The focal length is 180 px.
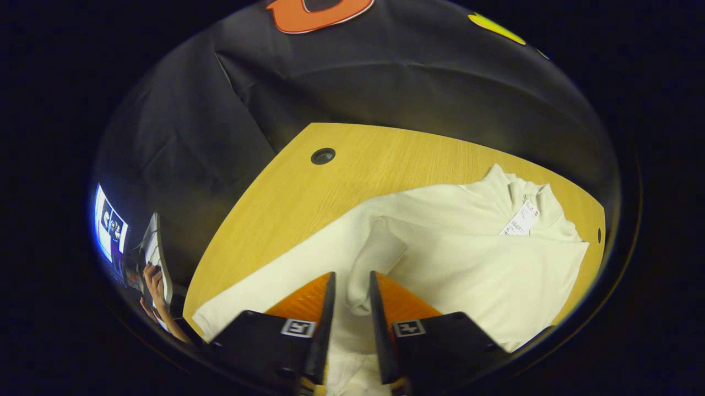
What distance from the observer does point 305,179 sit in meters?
0.338

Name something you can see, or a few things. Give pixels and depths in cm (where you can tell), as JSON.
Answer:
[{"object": "folded sleeve", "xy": [374, 258], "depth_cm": 17.3}, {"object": "light wooden table", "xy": [309, 198], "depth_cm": 30.6}, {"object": "white paper tag", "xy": [520, 218]}]

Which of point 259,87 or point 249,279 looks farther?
point 259,87

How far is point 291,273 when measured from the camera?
22.0 centimetres

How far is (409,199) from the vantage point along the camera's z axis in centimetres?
24.8

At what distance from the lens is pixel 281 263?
231 millimetres

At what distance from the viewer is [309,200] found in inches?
11.90

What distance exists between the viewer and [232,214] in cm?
32.1

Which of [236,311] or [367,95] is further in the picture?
[367,95]

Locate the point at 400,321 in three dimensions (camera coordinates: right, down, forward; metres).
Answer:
(0.024, 0.070, 0.069)

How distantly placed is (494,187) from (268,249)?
40.0 centimetres

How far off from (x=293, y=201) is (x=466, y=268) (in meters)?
0.302

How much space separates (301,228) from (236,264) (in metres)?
0.151

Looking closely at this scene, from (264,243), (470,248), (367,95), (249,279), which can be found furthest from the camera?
(367,95)

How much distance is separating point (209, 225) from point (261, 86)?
68.4cm

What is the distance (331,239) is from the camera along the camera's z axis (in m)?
0.240

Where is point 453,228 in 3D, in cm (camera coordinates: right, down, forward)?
(13.3, 3.9, 20.8)

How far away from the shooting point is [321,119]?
0.467 m
